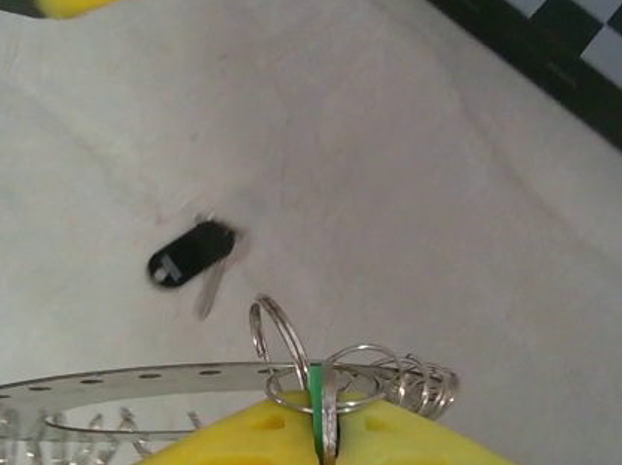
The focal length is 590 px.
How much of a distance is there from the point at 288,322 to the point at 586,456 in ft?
0.564

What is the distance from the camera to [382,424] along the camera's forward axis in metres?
0.081

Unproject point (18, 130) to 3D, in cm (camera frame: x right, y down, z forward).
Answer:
(-15.6, -5.5, 31.0)

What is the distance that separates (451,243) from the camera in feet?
1.112

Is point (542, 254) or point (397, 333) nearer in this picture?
point (397, 333)

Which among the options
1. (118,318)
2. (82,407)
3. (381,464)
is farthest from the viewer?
(118,318)

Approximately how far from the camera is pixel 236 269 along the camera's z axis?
0.307 m

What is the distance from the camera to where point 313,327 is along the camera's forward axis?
0.304 meters

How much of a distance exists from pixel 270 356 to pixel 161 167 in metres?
0.118

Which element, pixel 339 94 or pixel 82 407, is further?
pixel 339 94

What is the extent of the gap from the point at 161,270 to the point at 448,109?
0.679 feet

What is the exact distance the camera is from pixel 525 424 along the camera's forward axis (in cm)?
30.8

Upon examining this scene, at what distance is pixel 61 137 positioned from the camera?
0.314 m

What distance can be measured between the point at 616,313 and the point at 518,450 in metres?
0.106

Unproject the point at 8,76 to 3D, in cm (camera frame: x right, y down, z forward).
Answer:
(-16.8, -8.6, 32.0)

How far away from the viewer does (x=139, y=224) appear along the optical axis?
305mm

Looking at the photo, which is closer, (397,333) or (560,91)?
(397,333)

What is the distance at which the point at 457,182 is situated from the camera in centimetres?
35.6

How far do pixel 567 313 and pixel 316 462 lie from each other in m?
0.305

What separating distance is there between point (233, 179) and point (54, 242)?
9.7 centimetres

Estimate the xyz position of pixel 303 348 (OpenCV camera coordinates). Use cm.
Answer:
(-0.4, 5.8, 29.8)

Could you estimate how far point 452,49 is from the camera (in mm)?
396

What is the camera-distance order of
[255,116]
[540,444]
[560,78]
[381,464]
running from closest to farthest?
1. [381,464]
2. [540,444]
3. [255,116]
4. [560,78]
